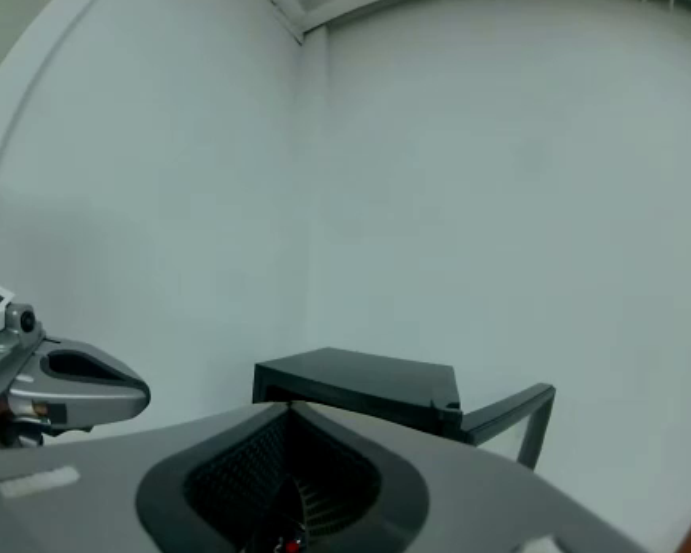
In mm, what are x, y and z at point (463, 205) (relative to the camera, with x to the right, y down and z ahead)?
(373, -221, 737)

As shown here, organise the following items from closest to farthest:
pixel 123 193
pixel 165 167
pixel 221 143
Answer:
pixel 123 193, pixel 165 167, pixel 221 143

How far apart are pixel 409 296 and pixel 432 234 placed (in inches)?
8.23

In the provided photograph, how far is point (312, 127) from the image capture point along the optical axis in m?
0.989

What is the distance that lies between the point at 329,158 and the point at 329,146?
59mm

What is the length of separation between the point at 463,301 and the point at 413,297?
14.8cm

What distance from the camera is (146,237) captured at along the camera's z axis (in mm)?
473

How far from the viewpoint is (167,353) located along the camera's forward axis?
1.688 ft

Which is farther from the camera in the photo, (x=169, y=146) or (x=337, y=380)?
(x=169, y=146)

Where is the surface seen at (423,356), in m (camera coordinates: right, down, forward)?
(0.246, 0.243, 0.724)

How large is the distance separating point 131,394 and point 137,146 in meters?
0.645

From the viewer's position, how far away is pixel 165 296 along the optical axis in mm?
520

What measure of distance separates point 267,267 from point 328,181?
16.70 inches

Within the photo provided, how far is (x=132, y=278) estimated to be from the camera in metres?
0.439

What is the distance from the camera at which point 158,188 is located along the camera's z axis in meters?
0.494

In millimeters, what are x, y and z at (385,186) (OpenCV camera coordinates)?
(148, -319, 851)

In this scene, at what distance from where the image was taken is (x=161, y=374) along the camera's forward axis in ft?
1.614

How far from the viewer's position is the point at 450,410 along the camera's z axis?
0.951ft

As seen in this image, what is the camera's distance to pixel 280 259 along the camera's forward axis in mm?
937

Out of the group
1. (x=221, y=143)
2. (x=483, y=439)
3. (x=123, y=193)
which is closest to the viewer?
(x=483, y=439)

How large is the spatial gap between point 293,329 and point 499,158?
0.938 m

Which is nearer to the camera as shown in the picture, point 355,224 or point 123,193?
point 123,193

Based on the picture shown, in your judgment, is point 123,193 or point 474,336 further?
point 474,336
